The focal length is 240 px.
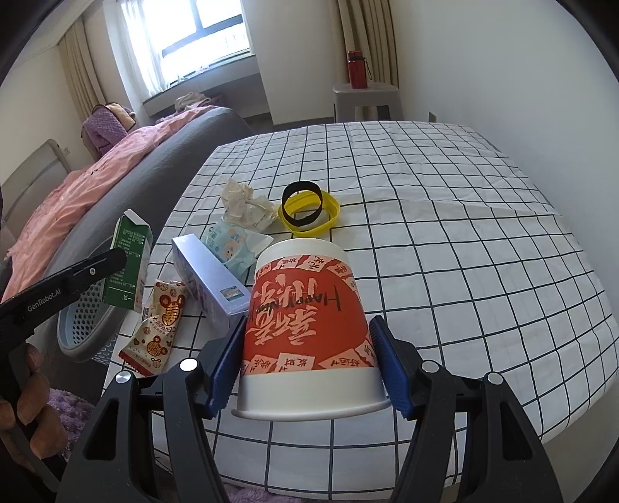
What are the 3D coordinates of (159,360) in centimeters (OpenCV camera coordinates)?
(-15.3, 10.4, 19.1)

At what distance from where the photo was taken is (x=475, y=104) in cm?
54.1

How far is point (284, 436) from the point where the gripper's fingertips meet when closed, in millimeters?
101

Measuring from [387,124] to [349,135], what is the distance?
0.128m

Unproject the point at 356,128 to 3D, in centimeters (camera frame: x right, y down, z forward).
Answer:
(11.5, -31.7, 50.7)

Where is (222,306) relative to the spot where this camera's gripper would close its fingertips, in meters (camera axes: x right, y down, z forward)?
(-0.070, 0.001, 0.046)

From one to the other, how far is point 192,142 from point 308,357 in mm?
937

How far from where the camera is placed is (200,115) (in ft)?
3.021

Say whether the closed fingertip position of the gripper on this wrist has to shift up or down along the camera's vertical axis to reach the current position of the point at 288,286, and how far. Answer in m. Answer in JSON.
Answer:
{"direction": "up", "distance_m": 0.025}

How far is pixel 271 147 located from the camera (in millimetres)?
494

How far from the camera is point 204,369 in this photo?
7.1cm

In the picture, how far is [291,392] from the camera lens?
69 millimetres

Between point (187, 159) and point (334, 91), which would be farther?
point (334, 91)

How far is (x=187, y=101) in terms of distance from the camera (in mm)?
1670

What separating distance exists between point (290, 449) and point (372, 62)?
1.882 meters

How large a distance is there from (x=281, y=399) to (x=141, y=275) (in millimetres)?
173

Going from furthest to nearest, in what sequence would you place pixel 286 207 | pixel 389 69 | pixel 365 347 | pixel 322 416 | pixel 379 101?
pixel 389 69, pixel 379 101, pixel 286 207, pixel 365 347, pixel 322 416

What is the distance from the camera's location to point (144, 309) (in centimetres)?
23.7

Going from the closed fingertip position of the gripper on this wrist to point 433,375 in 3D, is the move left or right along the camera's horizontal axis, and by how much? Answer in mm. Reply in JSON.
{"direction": "right", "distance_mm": 40}

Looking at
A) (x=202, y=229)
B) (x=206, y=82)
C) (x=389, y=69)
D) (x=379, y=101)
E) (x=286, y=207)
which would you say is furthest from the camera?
(x=206, y=82)

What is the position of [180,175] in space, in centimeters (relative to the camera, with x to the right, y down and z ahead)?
(-44.0, -28.5, 68.6)

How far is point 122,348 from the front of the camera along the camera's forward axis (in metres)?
0.207

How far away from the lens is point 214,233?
0.870 feet

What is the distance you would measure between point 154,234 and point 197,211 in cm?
33.8

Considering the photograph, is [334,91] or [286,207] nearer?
[286,207]

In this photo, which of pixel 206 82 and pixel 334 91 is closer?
pixel 334 91

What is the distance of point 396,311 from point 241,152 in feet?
1.627
